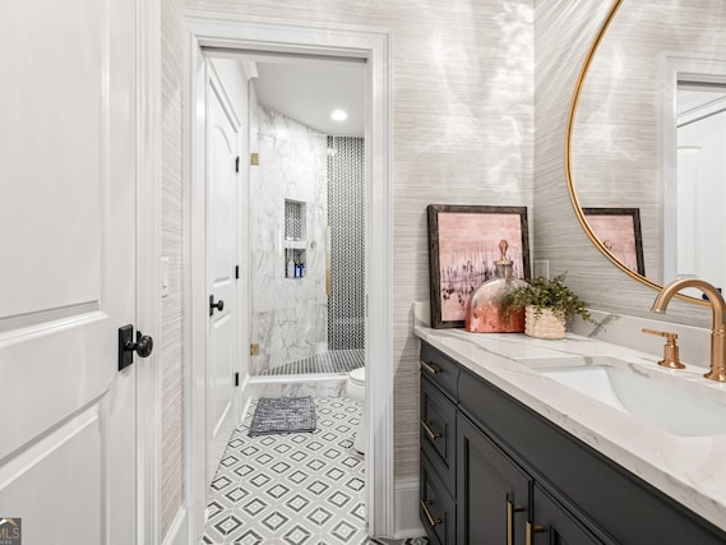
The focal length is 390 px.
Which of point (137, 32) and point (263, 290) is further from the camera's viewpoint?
point (263, 290)

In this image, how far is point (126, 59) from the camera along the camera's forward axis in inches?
39.1

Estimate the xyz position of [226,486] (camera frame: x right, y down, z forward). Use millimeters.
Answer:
(-709, 1109, 1980)

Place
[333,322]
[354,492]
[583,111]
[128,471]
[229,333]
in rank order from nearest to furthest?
1. [128,471]
2. [583,111]
3. [354,492]
4. [229,333]
5. [333,322]

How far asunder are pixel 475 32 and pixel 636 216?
1.04m

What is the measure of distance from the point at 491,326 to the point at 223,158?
1821 mm

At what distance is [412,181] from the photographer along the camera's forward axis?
1.67m

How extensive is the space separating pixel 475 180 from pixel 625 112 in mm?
566

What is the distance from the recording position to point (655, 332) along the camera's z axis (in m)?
1.06

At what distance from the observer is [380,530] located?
1.64 m

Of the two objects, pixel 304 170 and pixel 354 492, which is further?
pixel 304 170

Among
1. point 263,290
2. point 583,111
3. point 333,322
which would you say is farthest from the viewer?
point 333,322

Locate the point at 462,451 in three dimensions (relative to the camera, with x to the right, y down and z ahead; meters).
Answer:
(0.30, 0.55, 1.20)

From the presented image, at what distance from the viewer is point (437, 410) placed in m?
1.44

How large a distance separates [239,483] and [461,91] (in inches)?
86.9

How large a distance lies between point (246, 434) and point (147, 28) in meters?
2.34

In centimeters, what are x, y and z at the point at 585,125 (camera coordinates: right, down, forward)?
(84, -56, 150)

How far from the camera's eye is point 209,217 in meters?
1.98

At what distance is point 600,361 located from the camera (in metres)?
1.18

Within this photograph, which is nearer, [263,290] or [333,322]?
[263,290]

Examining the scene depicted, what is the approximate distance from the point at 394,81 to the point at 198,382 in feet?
4.94

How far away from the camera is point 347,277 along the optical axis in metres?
4.53

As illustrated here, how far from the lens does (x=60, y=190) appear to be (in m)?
0.71
